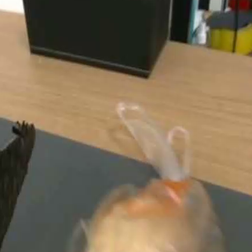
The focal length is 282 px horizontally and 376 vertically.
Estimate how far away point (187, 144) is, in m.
0.28
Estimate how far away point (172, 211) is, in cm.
15.7
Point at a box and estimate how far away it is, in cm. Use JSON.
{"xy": [97, 10], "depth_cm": 37.0}
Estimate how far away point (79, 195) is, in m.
0.24
